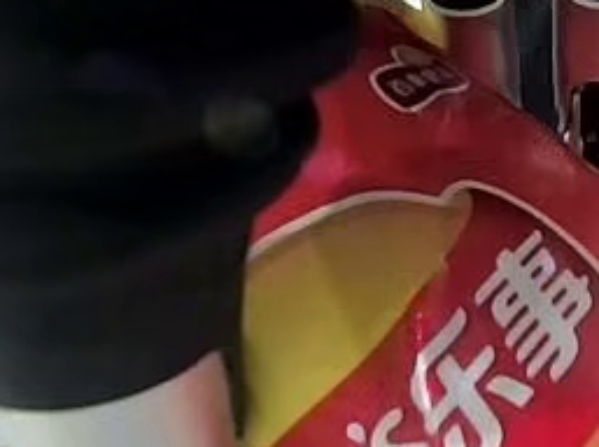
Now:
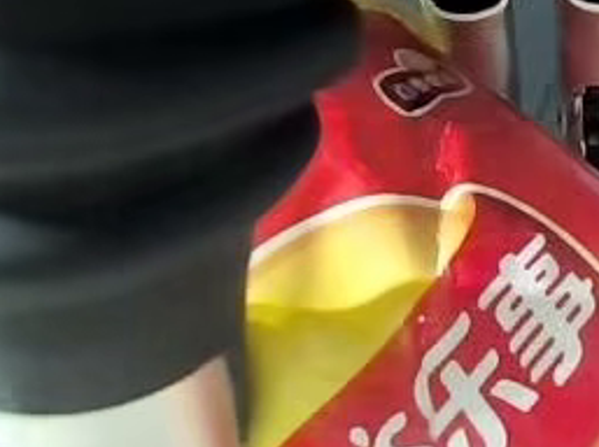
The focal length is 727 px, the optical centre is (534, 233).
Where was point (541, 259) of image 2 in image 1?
moved
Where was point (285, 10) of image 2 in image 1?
on the gripper
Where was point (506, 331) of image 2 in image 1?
moved
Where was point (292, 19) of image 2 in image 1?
on the gripper
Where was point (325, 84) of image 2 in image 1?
on the gripper
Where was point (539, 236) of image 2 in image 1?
moved
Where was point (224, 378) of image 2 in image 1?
on the gripper
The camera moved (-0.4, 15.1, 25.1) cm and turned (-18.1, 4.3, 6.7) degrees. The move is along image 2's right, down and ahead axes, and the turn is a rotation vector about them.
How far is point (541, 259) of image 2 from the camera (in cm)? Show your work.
In image 1: it moved, so can't triangulate
Estimated depth ≈ 9.2 cm
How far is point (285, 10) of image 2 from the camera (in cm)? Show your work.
In image 1: it moves with the camera, so can't triangulate
Estimated depth ≈ 6.2 cm
